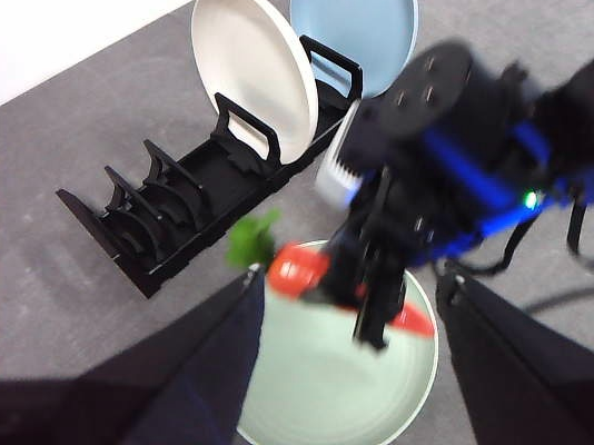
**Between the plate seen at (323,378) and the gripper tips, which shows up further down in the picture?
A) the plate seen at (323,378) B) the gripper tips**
A

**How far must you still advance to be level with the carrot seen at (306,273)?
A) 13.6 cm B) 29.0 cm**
A

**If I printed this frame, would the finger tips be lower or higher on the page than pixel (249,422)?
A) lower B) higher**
B

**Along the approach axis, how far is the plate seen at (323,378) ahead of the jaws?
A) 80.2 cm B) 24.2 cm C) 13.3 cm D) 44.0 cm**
B

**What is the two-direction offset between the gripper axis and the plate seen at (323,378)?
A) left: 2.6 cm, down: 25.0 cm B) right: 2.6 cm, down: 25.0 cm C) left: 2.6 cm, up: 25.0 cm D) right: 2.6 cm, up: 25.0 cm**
A

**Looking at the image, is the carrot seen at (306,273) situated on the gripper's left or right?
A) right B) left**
B

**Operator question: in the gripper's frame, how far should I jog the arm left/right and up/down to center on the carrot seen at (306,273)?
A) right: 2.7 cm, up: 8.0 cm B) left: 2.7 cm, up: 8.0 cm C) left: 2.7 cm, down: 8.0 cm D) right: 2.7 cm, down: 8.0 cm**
C

